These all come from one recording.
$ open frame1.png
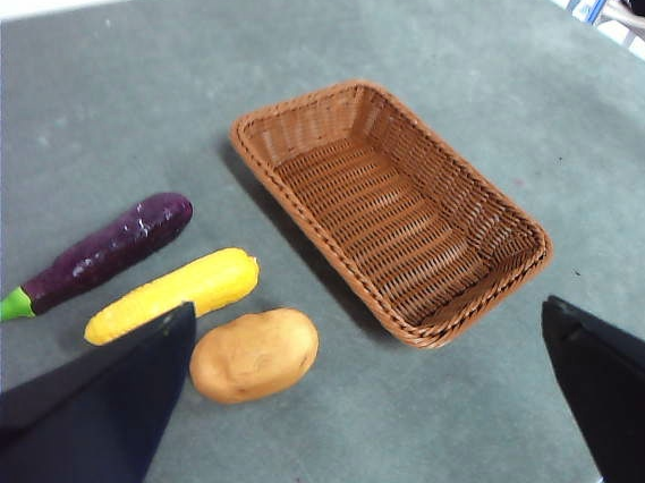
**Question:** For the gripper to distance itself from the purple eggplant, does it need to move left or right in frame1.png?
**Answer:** right

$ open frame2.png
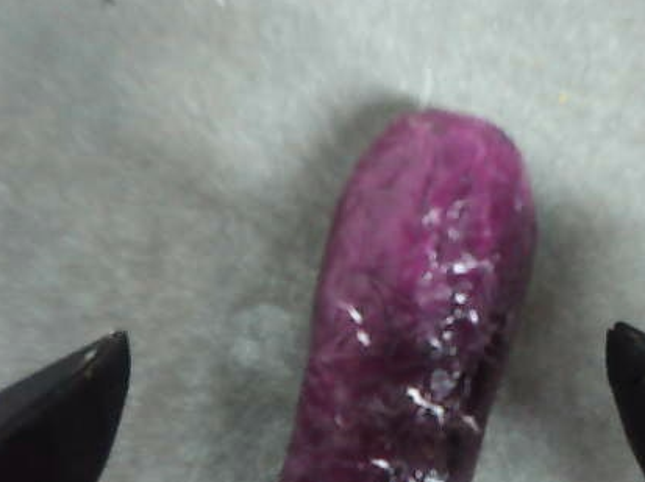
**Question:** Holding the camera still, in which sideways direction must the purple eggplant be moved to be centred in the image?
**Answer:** left

